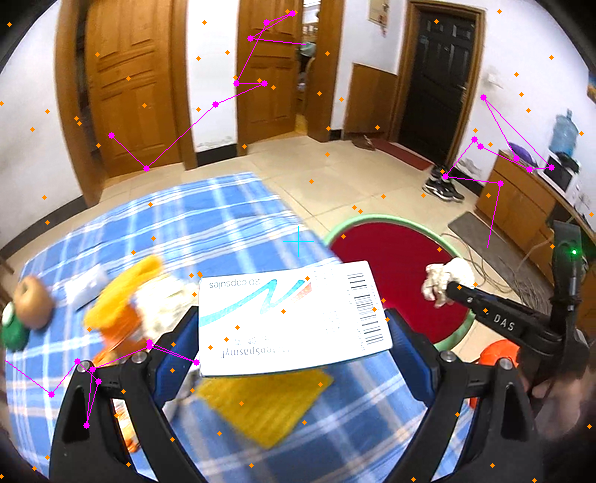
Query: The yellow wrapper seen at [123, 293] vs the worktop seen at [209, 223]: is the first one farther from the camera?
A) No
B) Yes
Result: A
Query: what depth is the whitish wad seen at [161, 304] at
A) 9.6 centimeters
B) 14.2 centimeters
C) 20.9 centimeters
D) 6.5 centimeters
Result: B
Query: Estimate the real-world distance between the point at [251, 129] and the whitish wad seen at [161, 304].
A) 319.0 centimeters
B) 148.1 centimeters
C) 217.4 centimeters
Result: C
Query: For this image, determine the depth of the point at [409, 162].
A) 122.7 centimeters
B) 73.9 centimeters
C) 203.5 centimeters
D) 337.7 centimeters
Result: C
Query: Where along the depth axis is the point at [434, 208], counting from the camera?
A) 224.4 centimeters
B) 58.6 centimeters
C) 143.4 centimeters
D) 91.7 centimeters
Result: C
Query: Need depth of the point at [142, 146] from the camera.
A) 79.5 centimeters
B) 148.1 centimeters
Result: B
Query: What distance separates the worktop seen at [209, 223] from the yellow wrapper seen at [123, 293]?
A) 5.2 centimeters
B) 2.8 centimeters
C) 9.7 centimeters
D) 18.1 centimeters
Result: D
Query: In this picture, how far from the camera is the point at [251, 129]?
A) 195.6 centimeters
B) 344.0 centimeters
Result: A
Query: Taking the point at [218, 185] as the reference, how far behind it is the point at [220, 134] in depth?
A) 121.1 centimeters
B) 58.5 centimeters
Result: A
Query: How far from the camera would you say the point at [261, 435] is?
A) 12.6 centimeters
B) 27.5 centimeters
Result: A
